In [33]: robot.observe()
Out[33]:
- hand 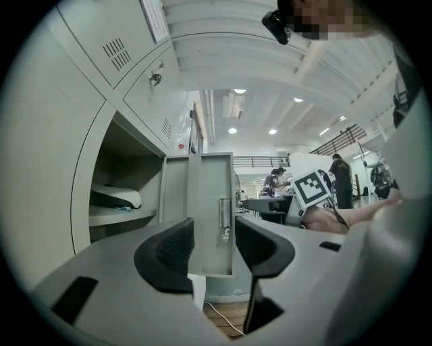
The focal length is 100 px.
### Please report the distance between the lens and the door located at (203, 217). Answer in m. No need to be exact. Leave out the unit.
0.30

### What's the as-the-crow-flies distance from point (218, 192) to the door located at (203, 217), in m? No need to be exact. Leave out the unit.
0.09

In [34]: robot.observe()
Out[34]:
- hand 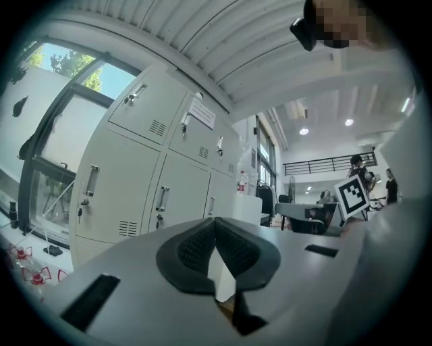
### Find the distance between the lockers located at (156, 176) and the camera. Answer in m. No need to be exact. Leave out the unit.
0.40

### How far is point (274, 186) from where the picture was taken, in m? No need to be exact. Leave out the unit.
4.99

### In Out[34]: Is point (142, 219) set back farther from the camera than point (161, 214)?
No.

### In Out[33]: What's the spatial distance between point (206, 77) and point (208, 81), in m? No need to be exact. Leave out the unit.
0.06

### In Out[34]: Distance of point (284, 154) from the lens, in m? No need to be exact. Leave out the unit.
5.99

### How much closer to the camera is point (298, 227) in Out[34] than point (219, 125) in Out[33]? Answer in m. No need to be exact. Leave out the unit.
5.56

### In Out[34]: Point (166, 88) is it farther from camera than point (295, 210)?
Yes.

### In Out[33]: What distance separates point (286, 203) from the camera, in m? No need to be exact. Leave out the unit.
0.18

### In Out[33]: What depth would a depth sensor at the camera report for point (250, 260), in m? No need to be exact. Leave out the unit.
0.08

